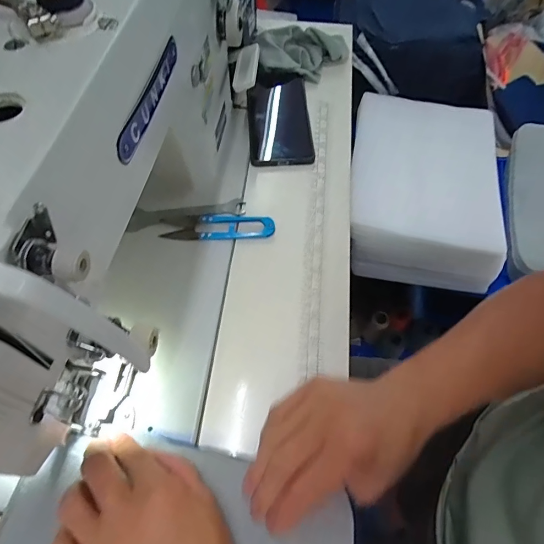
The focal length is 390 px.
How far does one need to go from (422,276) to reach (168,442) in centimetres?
49.9

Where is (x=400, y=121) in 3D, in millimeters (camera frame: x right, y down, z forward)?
(264, -310, 811)

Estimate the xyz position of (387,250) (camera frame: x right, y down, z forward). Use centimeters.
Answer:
(18.0, -3.3, 61.3)

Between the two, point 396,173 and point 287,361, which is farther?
point 396,173

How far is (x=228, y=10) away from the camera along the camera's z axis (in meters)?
0.378

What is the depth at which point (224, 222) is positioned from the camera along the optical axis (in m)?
0.421

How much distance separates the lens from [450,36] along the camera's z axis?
754 mm

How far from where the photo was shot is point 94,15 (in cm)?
23.1

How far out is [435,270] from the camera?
2.102 feet

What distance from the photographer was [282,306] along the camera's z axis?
19.17 inches

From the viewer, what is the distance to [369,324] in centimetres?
103.6

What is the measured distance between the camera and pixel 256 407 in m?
0.481

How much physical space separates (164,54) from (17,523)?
0.347m

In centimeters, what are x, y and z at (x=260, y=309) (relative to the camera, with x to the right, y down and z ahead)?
(-1.5, 4.7, 48.7)

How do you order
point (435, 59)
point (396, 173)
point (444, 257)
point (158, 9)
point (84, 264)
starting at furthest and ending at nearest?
point (396, 173) > point (435, 59) > point (444, 257) > point (158, 9) > point (84, 264)

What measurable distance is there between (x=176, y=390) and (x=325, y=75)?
46.3 cm

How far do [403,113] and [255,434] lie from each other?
0.660 meters

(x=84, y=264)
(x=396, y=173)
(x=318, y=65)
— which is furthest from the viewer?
(x=396, y=173)

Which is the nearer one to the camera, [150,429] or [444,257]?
[150,429]

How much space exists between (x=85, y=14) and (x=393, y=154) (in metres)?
0.802

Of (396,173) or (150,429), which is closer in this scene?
(150,429)

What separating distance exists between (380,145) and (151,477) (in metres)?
0.812

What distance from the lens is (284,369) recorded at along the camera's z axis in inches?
19.39
